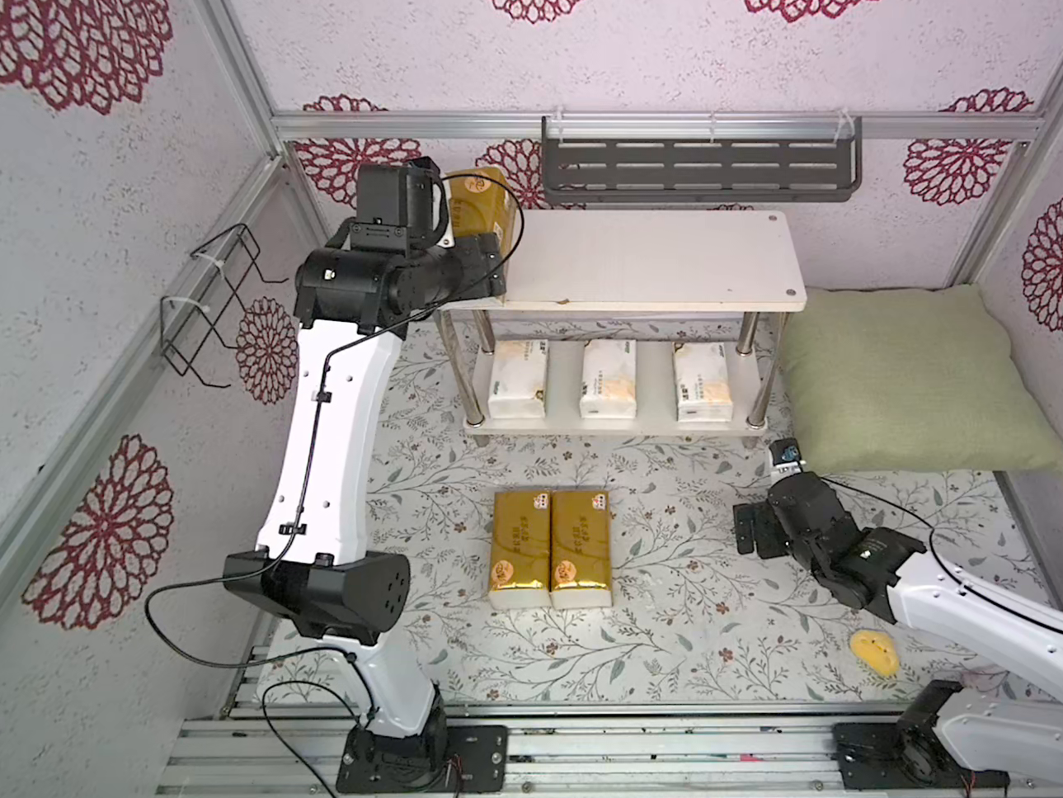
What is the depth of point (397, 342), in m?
0.493
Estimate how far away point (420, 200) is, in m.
0.538
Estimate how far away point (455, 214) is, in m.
0.708
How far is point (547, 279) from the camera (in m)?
0.808
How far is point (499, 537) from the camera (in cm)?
88.0
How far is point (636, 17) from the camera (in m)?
0.853
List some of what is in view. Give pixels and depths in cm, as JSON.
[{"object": "aluminium base rail", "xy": [947, 760], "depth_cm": 64.4}, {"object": "yellow sponge", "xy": [877, 649], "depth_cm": 81.9}, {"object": "green cushion", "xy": [875, 380], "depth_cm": 98.4}]
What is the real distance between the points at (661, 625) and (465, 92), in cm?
83.6
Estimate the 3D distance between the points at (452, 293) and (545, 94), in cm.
44.7
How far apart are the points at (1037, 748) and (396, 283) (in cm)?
67.0
